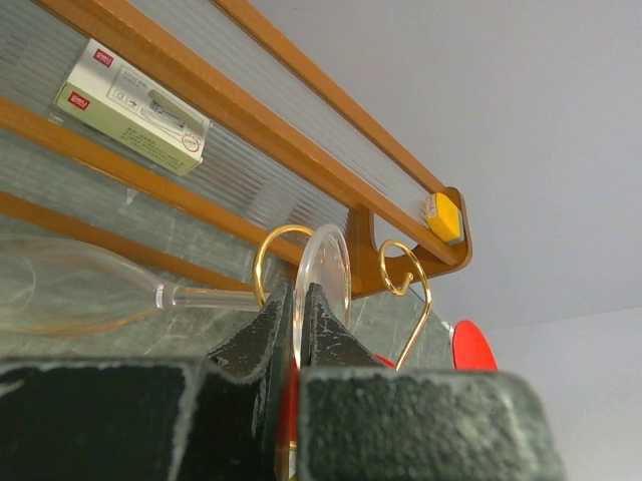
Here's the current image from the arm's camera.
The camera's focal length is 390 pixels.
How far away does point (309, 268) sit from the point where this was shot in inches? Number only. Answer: 5.9
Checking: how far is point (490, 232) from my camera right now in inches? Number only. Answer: 30.1
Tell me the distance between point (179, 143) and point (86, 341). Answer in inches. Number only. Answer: 9.4
